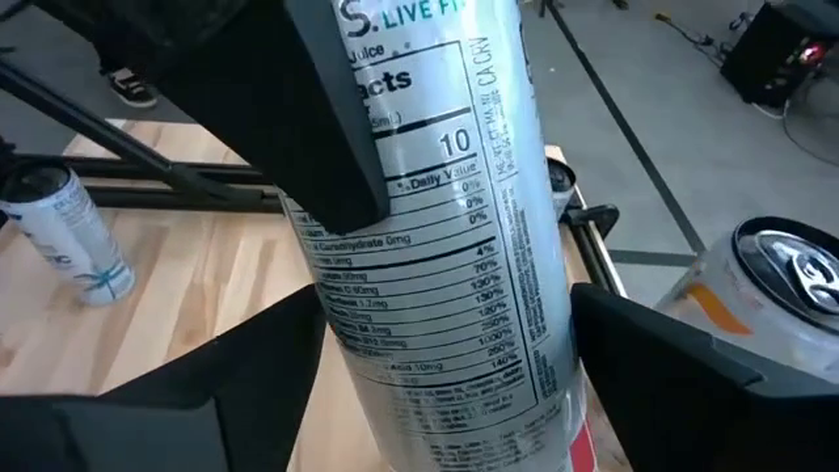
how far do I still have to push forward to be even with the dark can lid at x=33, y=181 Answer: 25.0 cm along the approach axis.
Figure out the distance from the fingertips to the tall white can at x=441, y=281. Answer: 3.5 cm in a straight line.
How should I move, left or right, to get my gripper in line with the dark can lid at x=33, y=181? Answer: Left, I think.
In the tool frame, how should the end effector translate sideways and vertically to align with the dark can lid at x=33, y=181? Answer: Shift 33.3 cm to the left and 2.9 cm down.
